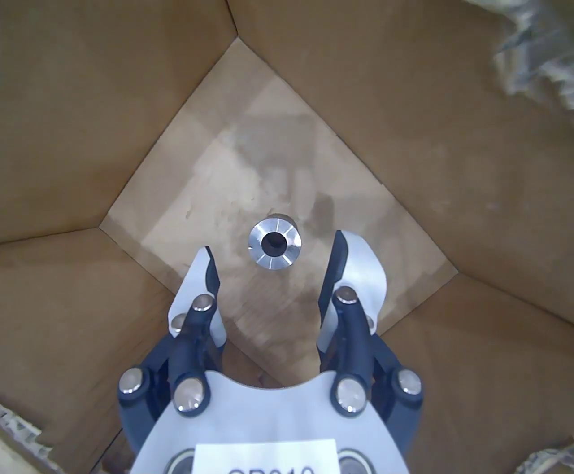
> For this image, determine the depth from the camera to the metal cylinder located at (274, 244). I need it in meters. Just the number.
0.165
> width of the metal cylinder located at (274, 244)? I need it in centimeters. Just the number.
3.8
